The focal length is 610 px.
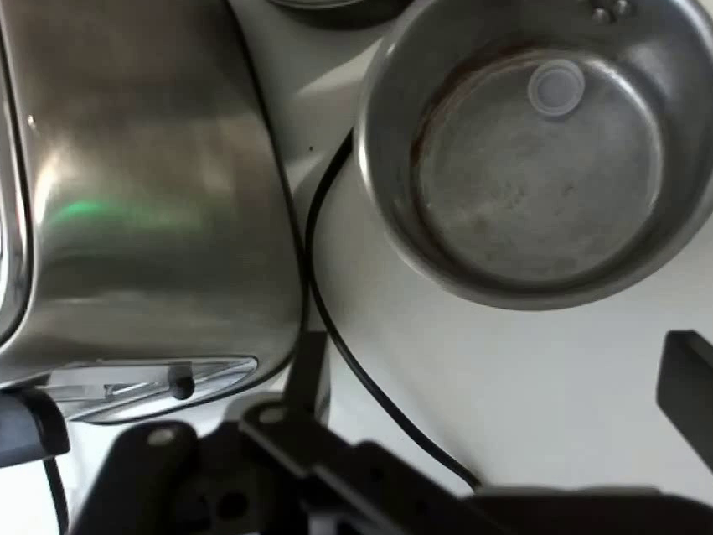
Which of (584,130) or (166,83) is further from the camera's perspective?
(584,130)

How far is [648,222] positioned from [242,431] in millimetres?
257

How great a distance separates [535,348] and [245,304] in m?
0.15

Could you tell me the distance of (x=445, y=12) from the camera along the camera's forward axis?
11.14 inches

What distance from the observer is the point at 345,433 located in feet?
1.14

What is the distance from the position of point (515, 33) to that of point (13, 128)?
233 mm

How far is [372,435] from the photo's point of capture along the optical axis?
0.34m

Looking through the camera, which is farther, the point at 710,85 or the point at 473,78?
the point at 473,78

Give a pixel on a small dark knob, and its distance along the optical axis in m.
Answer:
(182, 382), 0.312 m

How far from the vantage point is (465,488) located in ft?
1.05

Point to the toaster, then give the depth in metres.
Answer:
[151,196], 0.243 metres

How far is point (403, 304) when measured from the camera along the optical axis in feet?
1.12

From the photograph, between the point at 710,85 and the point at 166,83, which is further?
the point at 166,83

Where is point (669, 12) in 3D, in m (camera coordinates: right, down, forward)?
(0.127, -0.103, 0.247)

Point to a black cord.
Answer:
(378, 391)

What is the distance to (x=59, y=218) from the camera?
20.5cm

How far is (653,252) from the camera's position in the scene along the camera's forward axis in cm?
23.9

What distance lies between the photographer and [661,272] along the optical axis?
30.2 cm

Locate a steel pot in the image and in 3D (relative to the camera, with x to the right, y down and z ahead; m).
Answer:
[545, 293], at (0.082, 0.011, 0.264)

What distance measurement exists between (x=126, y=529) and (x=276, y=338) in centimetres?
23.1

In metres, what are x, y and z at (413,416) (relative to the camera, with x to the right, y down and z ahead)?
(0.031, 0.082, 0.335)
